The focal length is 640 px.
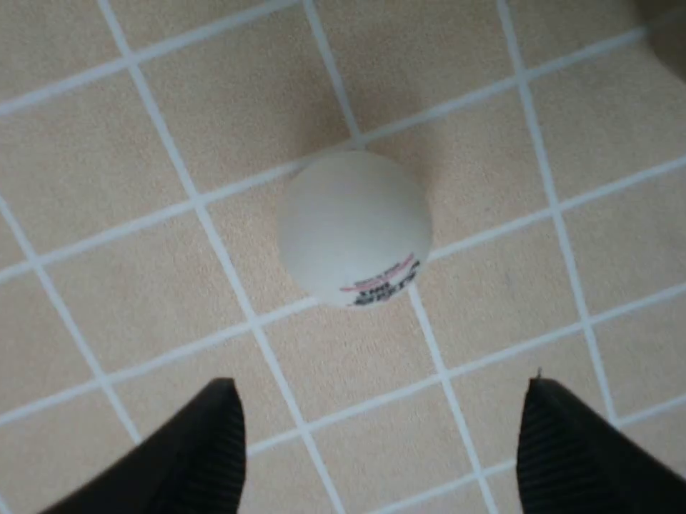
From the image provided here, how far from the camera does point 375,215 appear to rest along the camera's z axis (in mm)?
147

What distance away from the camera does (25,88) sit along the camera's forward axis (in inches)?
6.76

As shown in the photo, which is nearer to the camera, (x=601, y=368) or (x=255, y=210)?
(x=255, y=210)

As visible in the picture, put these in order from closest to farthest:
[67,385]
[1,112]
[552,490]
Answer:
[552,490] → [1,112] → [67,385]

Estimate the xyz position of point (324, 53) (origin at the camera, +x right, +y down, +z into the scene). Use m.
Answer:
(-0.005, -0.054, 0.174)

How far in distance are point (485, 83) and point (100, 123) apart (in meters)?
0.105

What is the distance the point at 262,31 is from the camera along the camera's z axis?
6.74 inches

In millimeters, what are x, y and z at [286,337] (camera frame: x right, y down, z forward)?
(-17, 24, 196)

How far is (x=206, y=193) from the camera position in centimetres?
18.2

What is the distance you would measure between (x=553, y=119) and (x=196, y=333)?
12.1 centimetres

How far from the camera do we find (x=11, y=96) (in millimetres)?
172

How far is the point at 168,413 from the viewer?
0.201 m

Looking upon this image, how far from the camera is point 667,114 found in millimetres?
184

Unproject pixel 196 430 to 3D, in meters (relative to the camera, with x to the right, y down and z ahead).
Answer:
(-0.021, 0.025, 0.094)

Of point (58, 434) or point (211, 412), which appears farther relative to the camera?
point (58, 434)

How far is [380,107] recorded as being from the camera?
7.04 inches

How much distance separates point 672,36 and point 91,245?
0.166m

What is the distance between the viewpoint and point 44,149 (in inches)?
6.94

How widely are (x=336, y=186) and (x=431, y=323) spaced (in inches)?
2.73

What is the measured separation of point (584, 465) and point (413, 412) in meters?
0.123

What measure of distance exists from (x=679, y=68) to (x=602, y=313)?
0.246 feet

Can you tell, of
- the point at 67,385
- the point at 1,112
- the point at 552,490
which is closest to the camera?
the point at 552,490
